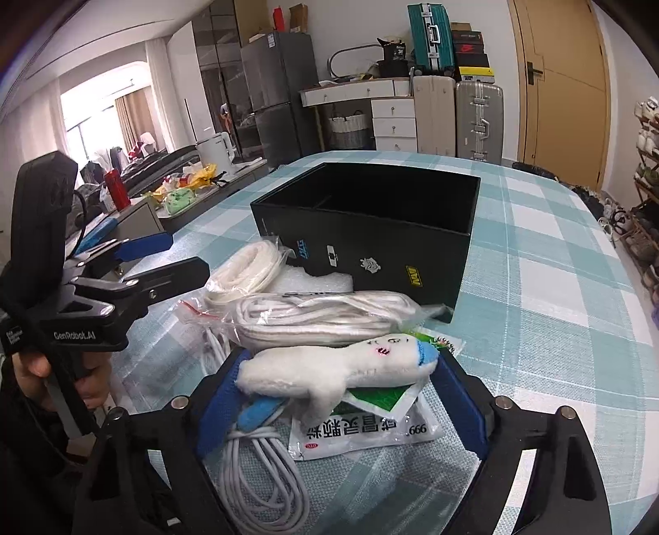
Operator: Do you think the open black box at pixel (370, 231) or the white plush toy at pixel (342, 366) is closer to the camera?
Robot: white plush toy
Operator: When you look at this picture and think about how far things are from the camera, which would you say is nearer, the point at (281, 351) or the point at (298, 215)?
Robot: point at (281, 351)
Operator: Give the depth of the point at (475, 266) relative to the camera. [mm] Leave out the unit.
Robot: 212
